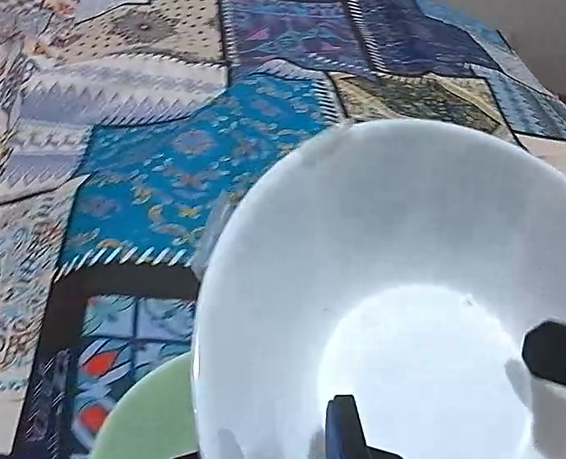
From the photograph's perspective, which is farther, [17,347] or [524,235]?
[17,347]

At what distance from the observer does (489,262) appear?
0.525 ft

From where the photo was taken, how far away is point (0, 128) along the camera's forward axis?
635 millimetres

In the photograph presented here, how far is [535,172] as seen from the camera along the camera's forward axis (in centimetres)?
14.6

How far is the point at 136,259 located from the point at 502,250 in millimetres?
220

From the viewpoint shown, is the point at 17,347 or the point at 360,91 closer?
the point at 17,347

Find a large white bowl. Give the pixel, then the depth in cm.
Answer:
[419,280], 16.1 cm

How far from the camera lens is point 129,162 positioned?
389mm

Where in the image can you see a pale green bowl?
(143,433)

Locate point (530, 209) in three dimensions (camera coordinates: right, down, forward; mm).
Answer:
(80, -8, 152)

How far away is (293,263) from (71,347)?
6.86 inches

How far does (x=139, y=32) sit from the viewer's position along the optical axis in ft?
2.148

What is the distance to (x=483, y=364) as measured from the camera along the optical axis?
147 millimetres

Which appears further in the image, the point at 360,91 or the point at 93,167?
the point at 360,91

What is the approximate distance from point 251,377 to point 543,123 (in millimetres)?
631

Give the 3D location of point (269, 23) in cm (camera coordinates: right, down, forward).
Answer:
(-2.0, -30.5, 70.4)

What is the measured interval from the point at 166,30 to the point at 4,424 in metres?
0.596

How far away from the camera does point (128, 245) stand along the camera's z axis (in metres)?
0.313

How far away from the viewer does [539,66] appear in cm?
186.8

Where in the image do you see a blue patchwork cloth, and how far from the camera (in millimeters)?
[156,148], 392 millimeters
